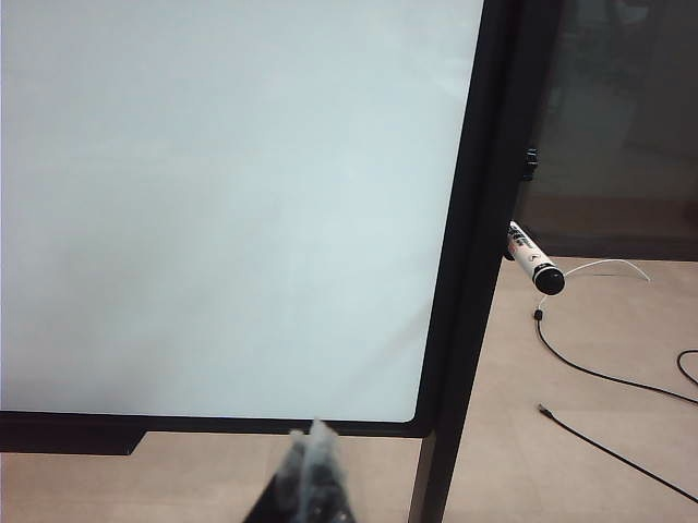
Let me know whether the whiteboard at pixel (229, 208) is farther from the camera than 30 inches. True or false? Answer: False.
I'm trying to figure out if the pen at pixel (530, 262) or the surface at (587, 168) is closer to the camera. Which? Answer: The pen at pixel (530, 262).
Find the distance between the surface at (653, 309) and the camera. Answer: 71.2 inches.
